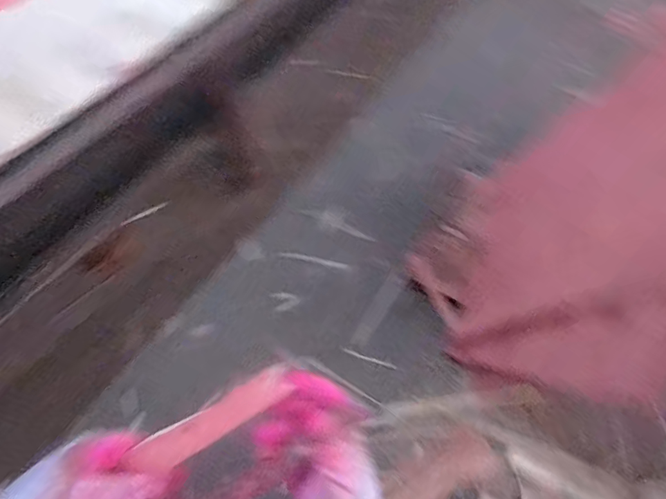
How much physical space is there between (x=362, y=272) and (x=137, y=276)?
2.796ft

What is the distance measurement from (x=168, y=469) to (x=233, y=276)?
141.9 cm

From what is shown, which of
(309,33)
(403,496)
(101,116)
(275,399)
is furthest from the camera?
(309,33)

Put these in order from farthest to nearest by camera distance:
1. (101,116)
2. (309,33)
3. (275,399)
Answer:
(309,33) → (101,116) → (275,399)

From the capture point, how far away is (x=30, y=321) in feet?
5.383

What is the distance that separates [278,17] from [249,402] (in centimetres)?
154.8

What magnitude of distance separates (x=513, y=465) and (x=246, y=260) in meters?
1.167

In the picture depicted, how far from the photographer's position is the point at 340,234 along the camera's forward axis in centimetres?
189.4

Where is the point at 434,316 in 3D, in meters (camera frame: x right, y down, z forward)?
(0.371, 0.242, 1.672)

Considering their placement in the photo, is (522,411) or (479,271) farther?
(479,271)

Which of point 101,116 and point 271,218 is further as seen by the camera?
point 271,218

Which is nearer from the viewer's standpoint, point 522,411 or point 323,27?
point 522,411

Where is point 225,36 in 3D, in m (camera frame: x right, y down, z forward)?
(-0.344, -0.686, 1.482)

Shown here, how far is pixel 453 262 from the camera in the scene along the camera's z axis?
169.3cm

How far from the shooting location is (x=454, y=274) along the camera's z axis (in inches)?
65.92

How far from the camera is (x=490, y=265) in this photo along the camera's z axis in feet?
5.125

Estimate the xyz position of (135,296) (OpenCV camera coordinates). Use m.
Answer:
(-0.726, 0.173, 1.748)

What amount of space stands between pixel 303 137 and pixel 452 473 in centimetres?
144.0

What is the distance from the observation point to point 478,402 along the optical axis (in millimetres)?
1458

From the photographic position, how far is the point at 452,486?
140.0cm

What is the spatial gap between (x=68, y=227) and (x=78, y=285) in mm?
449

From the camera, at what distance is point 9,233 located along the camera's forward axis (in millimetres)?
1159

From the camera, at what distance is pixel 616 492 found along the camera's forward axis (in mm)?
1374
